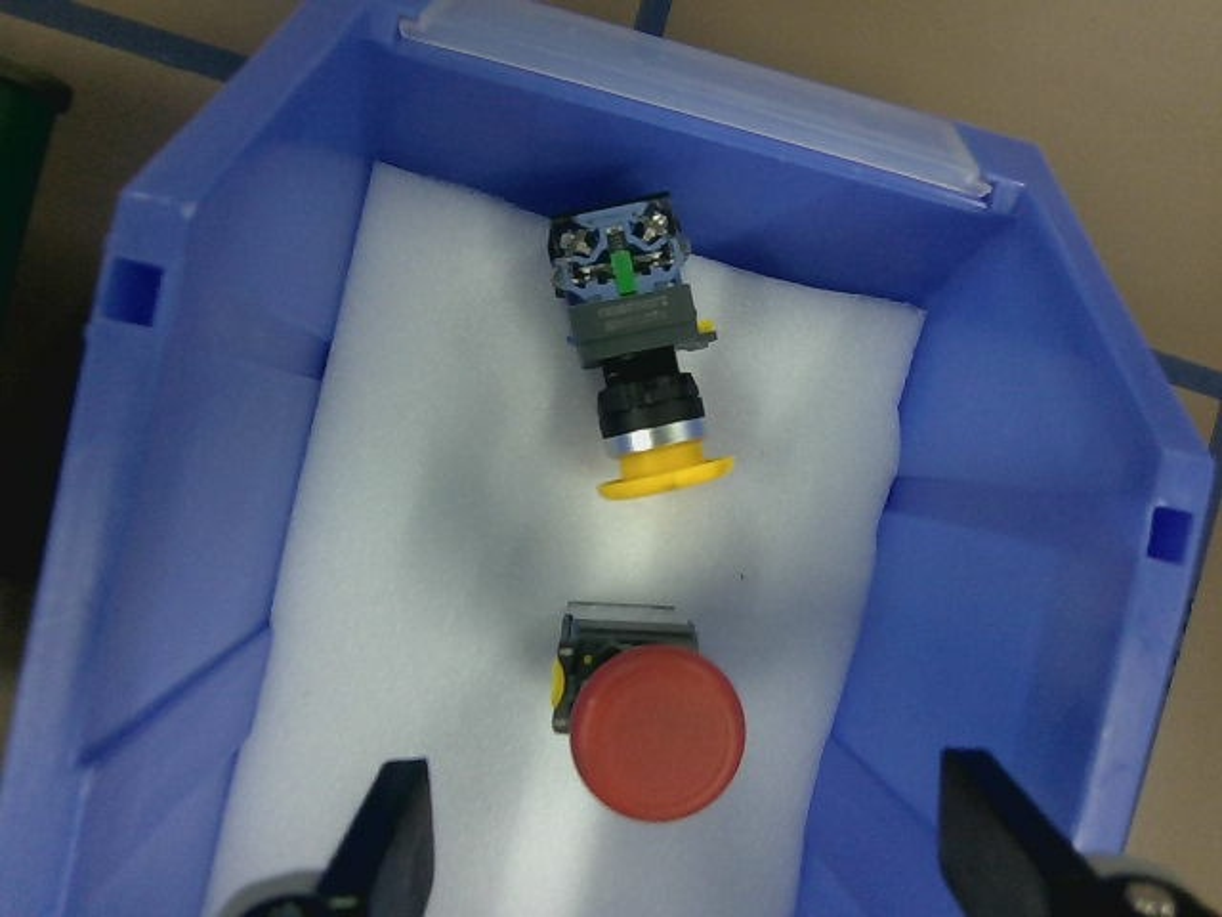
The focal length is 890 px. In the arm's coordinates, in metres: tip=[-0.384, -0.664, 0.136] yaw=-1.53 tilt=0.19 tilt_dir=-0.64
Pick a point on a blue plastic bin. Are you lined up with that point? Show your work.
Blue plastic bin: at (1041, 530)
Where the gripper would land: (653, 733)
Offset right in the picture ≈ 0.091 m
Offset up in the picture ≈ 0.041 m
Picture right, in the arm's axes = (cos(yaw), sin(yaw)) = (cos(-1.53), sin(-1.53)) = (0.041, -0.999)
Picture up, in the arm's axes = (-sin(yaw), cos(yaw)) = (0.999, 0.041)
Move = offset right * picture right + offset up * picture up = 0.091 * (0.041, -0.999) + 0.041 * (0.999, 0.041) = (0.045, -0.089) m
Goal = tip + move = (-0.384, -0.664) + (0.045, -0.089) = (-0.339, -0.753) m
Length of the move = sqrt(0.045^2 + (-0.089)^2) = 0.100 m
Lined up (within 0.02 m)? 0.100 >= 0.02, so no
